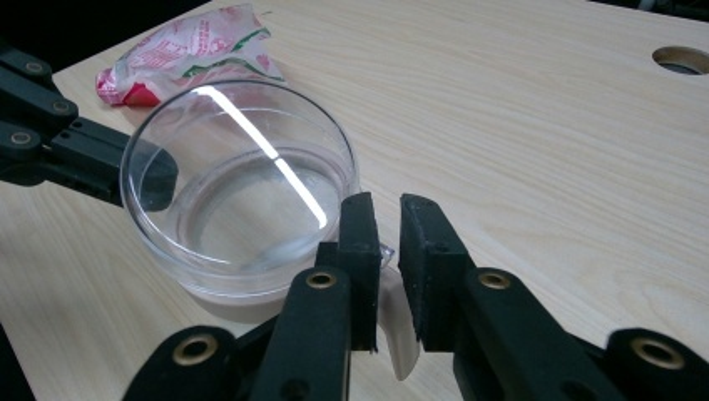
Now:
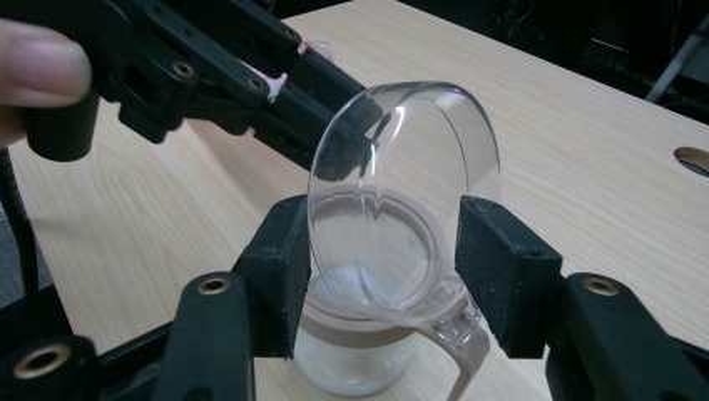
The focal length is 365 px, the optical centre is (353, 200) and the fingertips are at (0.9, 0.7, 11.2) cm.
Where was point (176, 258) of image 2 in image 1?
[121, 260]
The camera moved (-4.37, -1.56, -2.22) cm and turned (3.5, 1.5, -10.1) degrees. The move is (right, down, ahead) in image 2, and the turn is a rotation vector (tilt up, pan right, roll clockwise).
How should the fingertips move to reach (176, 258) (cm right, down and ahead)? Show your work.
Same point in image 1: (121, 260)
Lens distortion: small
Without the rotation = (121, 260) rotated by (-3.5, -1.5, 10.1) degrees = (96, 240)
Disparity in x = 96 - 176 = -80 px
Pixels from centre = 96 - 353 = -257 px
Depth = (focal length × move right - pixels from centre × move ahead) / disparity = (365 × (-4.37) - (-257) × (-2.22)) / (-80) = (-1595.05 - 570.54) / (-80) = -2165.59 / (-80) = 27.1 cm
Right of the camera ≈ -13.3 cm
Down from the camera ≈ 4.4 cm
Offset = (right, down, depth) - fingertips = (-13.3, 4.4, 27.1) - (0.9, 0.7, 11.2) = (-14.2, 3.7, 15.9) cm
Between the fingers? no
